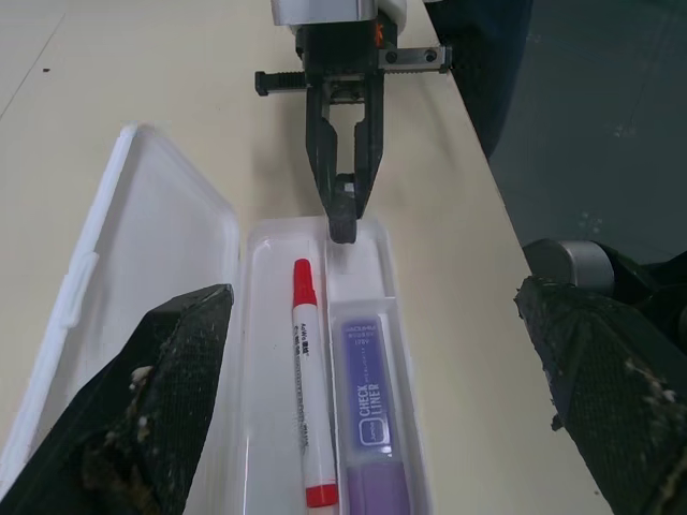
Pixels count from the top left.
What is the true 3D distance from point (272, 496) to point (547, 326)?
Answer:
approximately 15.8 centimetres
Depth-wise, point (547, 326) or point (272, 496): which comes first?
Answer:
point (547, 326)
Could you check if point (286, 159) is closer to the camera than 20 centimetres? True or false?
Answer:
false
